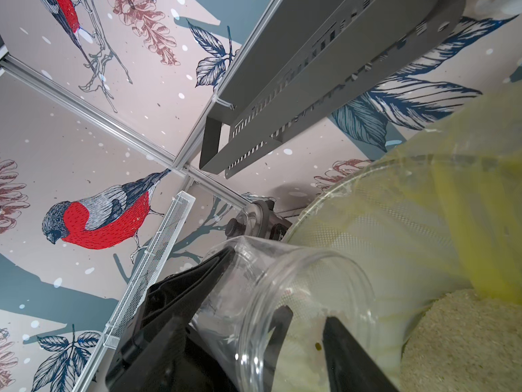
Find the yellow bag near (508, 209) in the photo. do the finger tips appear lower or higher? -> The finger tips are lower in the photo.
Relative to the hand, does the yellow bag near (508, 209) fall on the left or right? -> Right, that's it.
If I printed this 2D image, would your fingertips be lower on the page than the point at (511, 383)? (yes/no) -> No.
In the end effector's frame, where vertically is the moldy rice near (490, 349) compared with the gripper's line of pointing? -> Should be 172 millimetres down.
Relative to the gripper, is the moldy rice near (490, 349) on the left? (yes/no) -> No
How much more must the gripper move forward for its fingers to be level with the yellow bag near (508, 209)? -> Around 64 millimetres to go.
